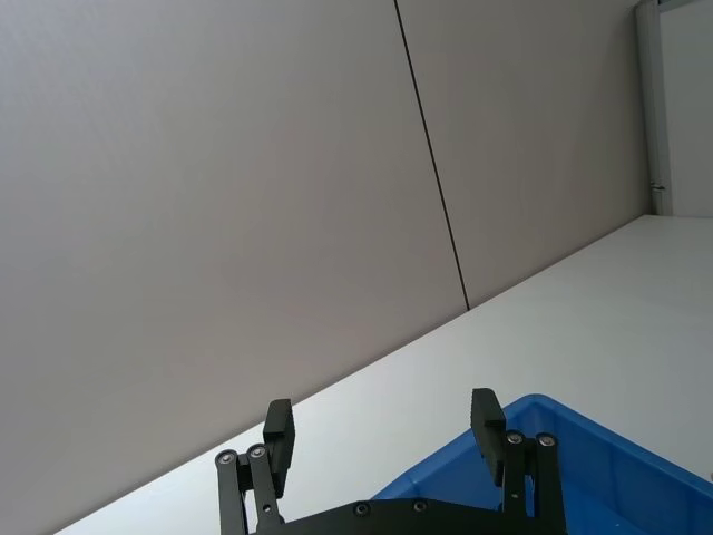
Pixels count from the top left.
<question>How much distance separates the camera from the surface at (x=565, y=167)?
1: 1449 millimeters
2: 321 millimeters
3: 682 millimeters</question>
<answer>3</answer>
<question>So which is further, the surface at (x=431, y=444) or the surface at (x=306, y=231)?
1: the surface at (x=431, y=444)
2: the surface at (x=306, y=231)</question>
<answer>2</answer>
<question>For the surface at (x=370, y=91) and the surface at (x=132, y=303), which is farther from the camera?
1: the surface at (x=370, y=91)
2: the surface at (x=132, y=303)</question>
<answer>1</answer>
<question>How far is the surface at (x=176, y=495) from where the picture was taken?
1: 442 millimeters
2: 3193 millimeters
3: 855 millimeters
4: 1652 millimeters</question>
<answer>1</answer>
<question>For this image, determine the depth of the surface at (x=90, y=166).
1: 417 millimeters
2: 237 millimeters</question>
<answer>1</answer>
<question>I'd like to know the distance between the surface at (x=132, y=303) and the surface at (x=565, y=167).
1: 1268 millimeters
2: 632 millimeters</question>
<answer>2</answer>
